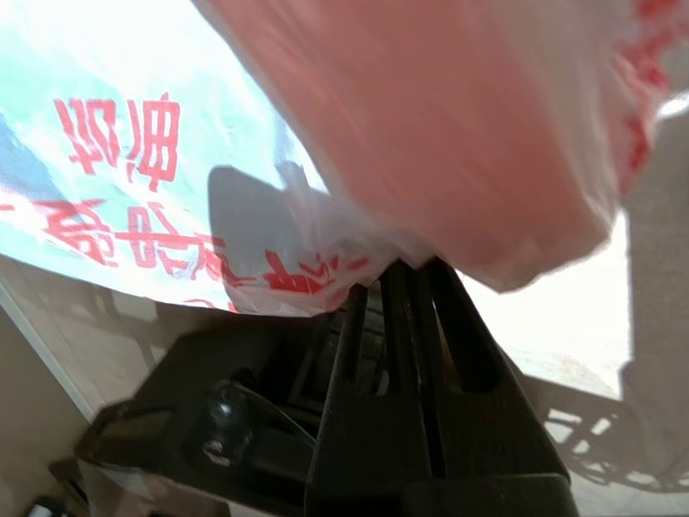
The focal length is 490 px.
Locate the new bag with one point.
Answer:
(128, 161)

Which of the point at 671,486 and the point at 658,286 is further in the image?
the point at 671,486

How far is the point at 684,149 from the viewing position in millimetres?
344

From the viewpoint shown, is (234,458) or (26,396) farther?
(26,396)

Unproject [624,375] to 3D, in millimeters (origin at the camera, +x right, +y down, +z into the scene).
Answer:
(302, 127, 516)

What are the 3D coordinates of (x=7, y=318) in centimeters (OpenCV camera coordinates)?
(-56.8, 10.1, 83.9)

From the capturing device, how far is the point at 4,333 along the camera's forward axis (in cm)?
83.9

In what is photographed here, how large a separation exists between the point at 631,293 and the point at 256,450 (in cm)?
35.9

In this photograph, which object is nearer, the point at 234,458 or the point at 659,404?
the point at 234,458

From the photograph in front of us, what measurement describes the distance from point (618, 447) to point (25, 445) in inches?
39.83

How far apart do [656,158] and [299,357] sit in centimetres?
34.6

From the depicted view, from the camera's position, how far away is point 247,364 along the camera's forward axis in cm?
47.2

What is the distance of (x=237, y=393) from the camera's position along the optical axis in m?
0.383

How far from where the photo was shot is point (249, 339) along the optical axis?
20.82 inches

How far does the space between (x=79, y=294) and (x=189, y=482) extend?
47.1 cm

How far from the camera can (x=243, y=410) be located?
38.1cm

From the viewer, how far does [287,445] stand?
382mm

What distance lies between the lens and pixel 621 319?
0.466 m
